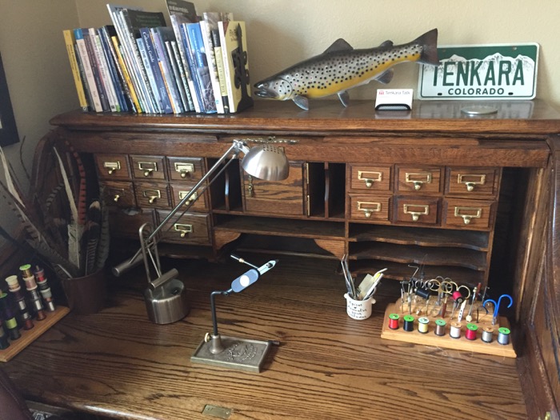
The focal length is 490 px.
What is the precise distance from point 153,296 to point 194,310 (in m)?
0.13

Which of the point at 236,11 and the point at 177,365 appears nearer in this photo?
the point at 177,365

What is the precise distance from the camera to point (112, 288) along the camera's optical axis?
1474 mm

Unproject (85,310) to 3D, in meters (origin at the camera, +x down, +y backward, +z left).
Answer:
(0.27, -1.34, 0.53)

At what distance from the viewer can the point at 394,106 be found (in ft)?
4.19

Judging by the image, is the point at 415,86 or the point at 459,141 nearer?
the point at 459,141

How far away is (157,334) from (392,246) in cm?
66

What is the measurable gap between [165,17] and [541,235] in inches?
49.9

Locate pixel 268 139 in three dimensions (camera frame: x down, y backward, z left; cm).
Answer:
(-17, -116, 3)

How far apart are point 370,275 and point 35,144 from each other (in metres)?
1.10

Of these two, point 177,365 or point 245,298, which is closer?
point 177,365

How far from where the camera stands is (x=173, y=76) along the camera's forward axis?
1.34 metres

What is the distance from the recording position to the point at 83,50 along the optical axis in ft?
4.62

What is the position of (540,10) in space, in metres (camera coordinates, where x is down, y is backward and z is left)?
(-0.53, -1.31, -0.69)

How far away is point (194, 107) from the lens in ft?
4.48

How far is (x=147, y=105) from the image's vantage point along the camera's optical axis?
1.41 meters

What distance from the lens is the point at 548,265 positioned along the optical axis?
0.99 metres

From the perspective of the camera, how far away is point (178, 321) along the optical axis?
1.29 metres

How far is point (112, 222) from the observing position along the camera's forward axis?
1484 millimetres

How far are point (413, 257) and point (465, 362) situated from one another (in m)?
0.29

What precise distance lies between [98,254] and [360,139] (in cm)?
79
